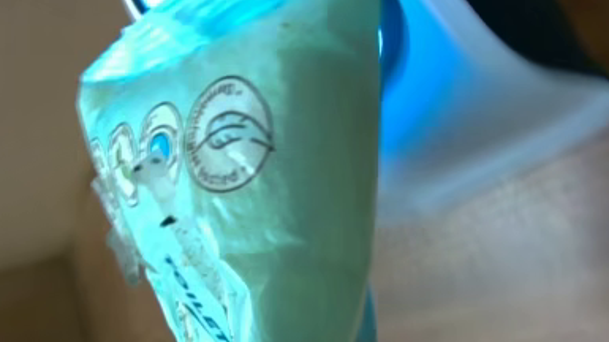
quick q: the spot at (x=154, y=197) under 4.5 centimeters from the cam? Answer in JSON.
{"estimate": false}
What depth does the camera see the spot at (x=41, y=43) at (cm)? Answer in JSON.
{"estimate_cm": 32.1}
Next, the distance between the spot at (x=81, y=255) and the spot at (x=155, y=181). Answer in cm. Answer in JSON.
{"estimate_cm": 68.5}
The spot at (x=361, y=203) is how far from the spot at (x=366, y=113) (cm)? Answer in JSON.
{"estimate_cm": 1.2}
